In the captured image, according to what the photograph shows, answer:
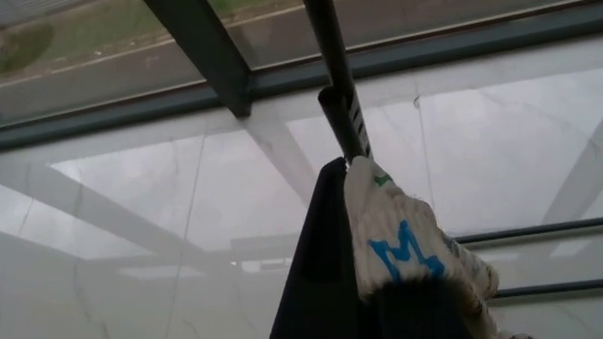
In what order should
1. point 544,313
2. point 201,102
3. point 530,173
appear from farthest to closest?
point 201,102 → point 530,173 → point 544,313

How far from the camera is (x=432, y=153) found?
3.550ft

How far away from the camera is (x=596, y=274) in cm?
83.1

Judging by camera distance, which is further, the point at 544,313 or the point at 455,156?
the point at 455,156

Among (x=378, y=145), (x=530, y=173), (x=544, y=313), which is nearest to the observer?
(x=544, y=313)

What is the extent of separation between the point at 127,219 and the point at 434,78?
1157 millimetres

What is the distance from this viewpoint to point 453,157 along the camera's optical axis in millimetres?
1059

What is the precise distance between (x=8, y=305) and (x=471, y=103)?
171.1cm

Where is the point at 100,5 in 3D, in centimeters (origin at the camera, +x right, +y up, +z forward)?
(-61.6, 50.5, 115.0)

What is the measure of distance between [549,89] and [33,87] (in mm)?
1829

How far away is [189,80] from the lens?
4.637ft

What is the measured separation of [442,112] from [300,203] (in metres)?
0.52

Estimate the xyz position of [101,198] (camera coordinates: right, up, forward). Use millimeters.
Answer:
(-746, -107, 1391)

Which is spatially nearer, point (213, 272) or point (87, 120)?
point (213, 272)

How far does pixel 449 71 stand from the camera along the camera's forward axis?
1.18 m

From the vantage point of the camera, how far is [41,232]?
4.649ft

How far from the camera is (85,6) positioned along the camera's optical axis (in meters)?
1.16

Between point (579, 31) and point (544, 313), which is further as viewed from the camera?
point (579, 31)

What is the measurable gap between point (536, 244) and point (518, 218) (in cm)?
7.6

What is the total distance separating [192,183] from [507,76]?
1.08 metres

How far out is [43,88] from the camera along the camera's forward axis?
1.48 m

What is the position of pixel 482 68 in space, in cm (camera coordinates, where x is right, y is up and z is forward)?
(57.3, 32.2, 114.9)

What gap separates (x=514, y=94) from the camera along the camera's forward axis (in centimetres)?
108.1
